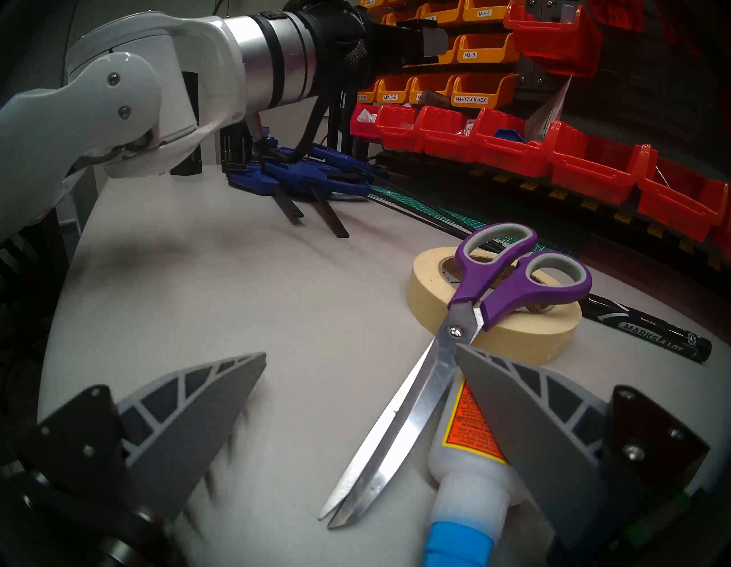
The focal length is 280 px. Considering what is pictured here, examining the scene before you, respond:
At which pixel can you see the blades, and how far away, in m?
(399, 428), 0.104 m

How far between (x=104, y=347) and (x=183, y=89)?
0.548 feet

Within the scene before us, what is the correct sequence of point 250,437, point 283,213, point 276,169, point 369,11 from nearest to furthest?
point 250,437
point 283,213
point 276,169
point 369,11

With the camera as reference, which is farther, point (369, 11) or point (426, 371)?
point (369, 11)

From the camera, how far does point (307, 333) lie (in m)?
0.157

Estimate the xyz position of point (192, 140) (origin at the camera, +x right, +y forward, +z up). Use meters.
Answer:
(-0.113, 0.171, 0.095)

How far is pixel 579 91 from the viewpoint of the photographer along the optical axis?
14.20 inches

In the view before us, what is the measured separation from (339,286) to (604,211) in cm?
53.4

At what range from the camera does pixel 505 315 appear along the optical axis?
5.49 inches

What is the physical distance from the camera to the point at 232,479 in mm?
85

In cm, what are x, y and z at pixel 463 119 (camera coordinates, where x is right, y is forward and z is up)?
(18.1, 46.0, 28.5)

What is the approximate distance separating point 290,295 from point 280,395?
81 mm

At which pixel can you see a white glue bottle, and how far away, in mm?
(463, 456), 81 mm

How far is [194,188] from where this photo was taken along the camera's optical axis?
430 mm

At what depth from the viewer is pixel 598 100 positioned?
34.3cm

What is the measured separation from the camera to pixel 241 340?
146 millimetres

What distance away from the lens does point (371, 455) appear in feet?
0.319

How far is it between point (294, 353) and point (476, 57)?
0.541m

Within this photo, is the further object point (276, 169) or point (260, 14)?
point (276, 169)
